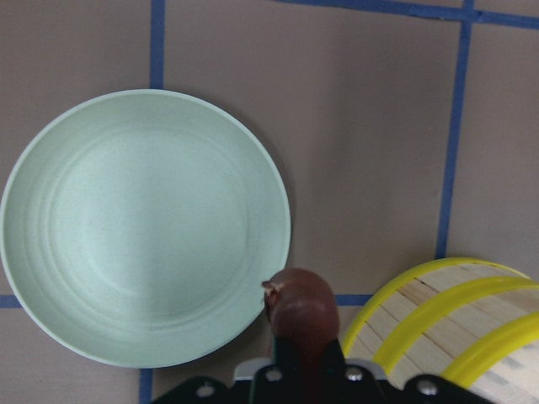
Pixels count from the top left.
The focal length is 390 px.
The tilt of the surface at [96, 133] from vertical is 56 deg.
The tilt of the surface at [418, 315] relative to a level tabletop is 89 deg.
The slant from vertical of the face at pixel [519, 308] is 1 deg.
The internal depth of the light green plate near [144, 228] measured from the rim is 2 cm.
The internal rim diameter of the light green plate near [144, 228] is 19 cm.
